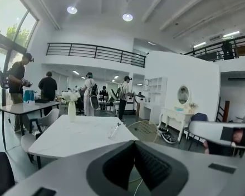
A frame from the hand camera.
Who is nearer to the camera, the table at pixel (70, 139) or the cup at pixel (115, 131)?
the table
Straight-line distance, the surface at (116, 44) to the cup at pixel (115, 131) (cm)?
527 centimetres
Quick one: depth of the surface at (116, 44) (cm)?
461 centimetres
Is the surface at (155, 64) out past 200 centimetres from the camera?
yes
